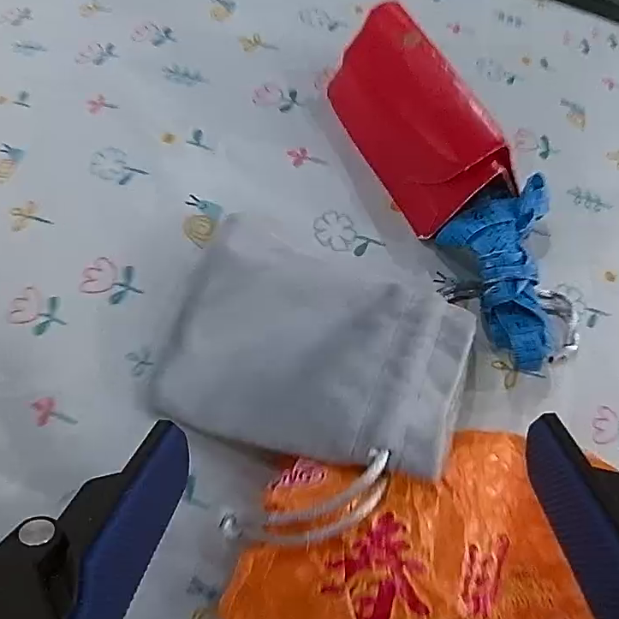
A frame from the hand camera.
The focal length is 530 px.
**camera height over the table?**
16.6 cm

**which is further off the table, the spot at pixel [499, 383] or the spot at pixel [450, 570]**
the spot at pixel [450, 570]

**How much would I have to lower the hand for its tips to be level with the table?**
3.5 cm

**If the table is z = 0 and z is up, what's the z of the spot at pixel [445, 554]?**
2.2 cm

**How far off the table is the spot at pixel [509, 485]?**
1.7 cm

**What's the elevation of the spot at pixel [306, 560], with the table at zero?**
2.1 cm

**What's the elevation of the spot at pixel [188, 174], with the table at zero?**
0.0 cm

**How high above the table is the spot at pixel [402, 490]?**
2.4 cm

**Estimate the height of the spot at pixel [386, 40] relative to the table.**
3.3 cm

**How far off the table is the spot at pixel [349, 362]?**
1.8 cm

